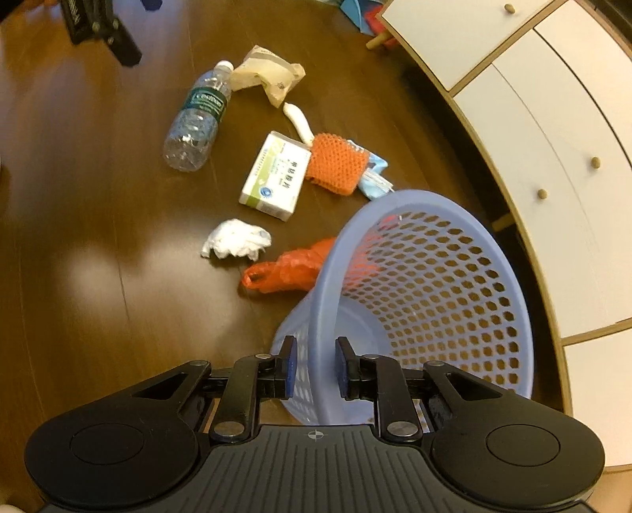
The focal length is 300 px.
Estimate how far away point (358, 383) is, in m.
0.09
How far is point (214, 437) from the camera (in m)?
0.05
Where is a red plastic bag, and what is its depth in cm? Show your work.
Pixel: (295, 269)
Edges: (285, 252), (297, 289)
Size in the image = sqrt((297 - 285)**2 + (289 - 252)**2) = 39 px
Physical size ~ 4.6 cm
Depth = focal length * physical size / size in the image = 300 * 4.6 / 39 = 35.4 cm
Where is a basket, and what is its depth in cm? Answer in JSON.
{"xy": [413, 282], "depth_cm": 25.5}
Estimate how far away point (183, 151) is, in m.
0.33
